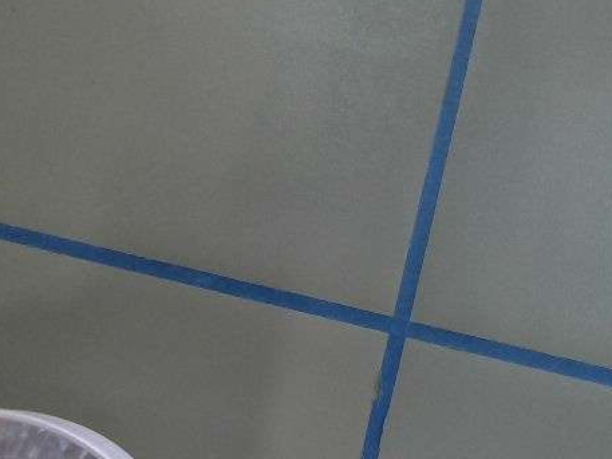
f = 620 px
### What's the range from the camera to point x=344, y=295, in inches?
14.7 in.

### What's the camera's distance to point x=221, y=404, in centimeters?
36.8 cm.

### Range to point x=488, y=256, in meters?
0.377 m.

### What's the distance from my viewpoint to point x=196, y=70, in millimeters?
391 mm.

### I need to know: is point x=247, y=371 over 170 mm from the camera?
Yes.

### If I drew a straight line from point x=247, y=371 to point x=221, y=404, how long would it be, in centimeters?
2.5 cm.

